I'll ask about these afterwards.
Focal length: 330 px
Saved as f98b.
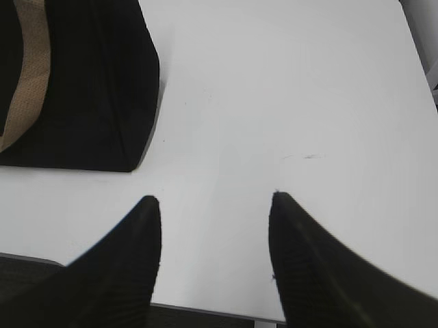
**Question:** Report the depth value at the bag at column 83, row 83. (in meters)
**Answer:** 0.296 metres.

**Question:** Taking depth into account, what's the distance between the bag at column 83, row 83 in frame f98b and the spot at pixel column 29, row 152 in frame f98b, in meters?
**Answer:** 0.111 metres.

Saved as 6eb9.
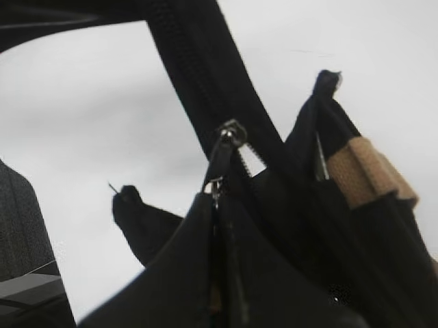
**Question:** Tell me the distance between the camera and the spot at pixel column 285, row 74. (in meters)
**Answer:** 0.364 metres.

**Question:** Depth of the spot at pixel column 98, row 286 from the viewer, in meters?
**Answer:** 0.304 metres.

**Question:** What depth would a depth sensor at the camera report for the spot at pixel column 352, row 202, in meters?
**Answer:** 0.149 metres.

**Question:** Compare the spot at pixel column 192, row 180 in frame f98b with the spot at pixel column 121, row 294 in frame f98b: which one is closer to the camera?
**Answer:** The spot at pixel column 121, row 294 in frame f98b.

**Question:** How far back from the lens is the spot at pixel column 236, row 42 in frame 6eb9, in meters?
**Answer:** 0.384 metres.

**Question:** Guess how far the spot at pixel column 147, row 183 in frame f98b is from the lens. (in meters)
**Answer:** 0.372 metres.

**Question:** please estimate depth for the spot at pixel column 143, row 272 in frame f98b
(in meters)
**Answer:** 0.094 metres.

